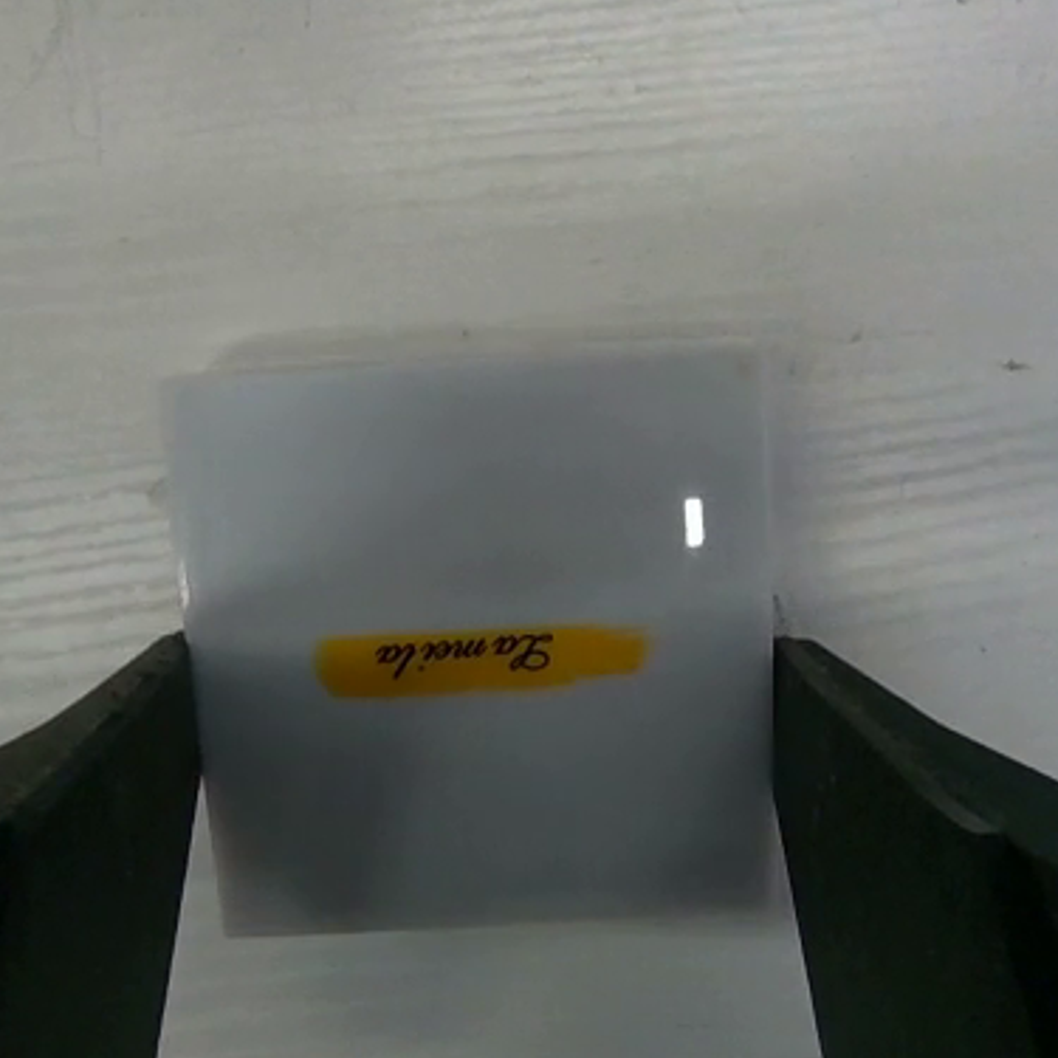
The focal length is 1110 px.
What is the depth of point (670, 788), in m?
0.14
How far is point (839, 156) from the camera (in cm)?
13.7
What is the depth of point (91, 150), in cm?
14.3
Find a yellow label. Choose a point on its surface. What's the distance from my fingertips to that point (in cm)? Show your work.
Where the fingertips would meet: pixel (484, 676), depth: about 14.9 cm
Yellow label: pixel (520, 655), depth: about 13.6 cm
Forward = object depth - fingertip depth = 13.6 - 14.9 = -1.3 cm
Right of the fingertips: about 0.5 cm
Down from the fingertips: about -0.4 cm
Distance = sqrt(forward^2 + right^2 + down^2) = sqrt((-1.3)^2 + 0.5^2 + (-0.4)^2) = 1.4 cm
